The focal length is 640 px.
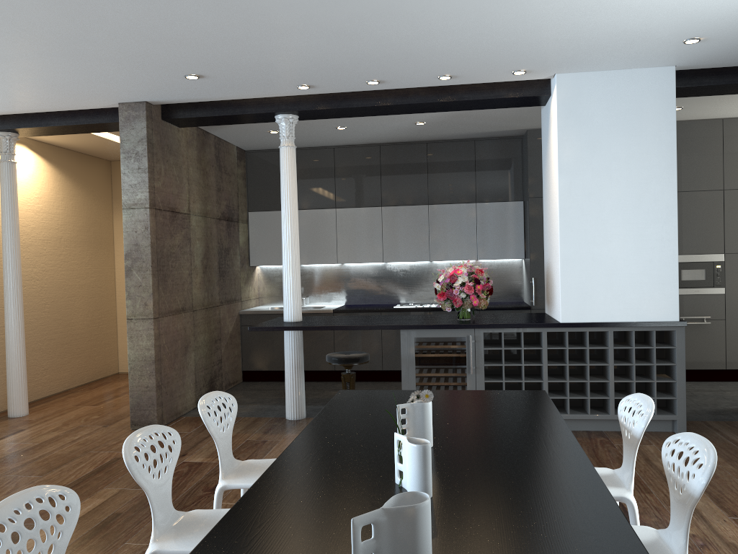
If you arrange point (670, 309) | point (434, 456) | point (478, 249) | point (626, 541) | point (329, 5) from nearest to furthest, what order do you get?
point (626, 541) < point (434, 456) < point (329, 5) < point (670, 309) < point (478, 249)

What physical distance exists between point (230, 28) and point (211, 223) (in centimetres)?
345

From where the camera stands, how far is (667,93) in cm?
516

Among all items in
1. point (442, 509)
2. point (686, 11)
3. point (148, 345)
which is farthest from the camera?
point (148, 345)

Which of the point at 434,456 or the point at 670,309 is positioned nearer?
the point at 434,456

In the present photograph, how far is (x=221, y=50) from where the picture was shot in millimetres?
4484

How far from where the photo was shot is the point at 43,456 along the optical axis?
5140mm

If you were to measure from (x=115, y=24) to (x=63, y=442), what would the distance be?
11.7 ft

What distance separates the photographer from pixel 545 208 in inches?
239

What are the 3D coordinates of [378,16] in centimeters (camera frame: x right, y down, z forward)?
(6, -160, 392)

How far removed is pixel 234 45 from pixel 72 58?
1209 millimetres

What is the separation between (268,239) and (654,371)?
16.4ft

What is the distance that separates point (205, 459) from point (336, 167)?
4.45 metres

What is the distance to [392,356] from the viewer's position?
7.83 metres

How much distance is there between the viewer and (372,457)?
2494 millimetres

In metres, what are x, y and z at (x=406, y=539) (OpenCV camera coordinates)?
(0.09, 0.64, 1.57)

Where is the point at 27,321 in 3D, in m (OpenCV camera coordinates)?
(-3.84, 0.50, 7.18)

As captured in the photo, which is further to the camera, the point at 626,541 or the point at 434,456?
the point at 434,456

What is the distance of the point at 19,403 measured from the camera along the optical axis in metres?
6.53

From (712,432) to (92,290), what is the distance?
7.32 m

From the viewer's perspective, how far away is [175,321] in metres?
6.27

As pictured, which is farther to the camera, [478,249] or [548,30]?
[478,249]

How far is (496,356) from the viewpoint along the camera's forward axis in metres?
5.76
